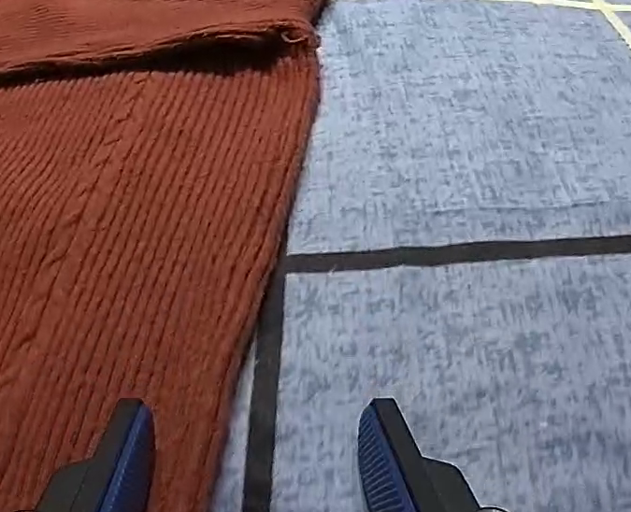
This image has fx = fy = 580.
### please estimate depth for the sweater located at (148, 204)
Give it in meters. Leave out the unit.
0.164

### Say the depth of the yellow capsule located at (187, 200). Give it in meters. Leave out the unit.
Not visible.

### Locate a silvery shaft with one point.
Not found.

